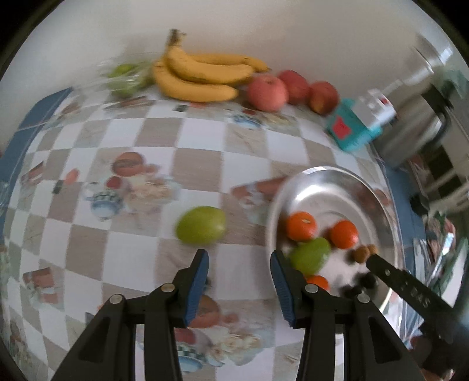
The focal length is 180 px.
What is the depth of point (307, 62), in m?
0.29
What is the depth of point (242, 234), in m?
0.20
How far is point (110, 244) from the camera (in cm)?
16.4
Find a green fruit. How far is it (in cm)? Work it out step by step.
Pixel: (201, 226)
Edge pixels: (176, 225), (225, 225)
Size in the image = 225 - 176 = 49 px
Physical size ~ 4.7 cm
Depth = focal length * physical size / size in the image = 180 * 4.7 / 49 = 17.3 cm
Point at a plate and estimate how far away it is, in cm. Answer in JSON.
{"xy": [333, 195], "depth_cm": 24.4}
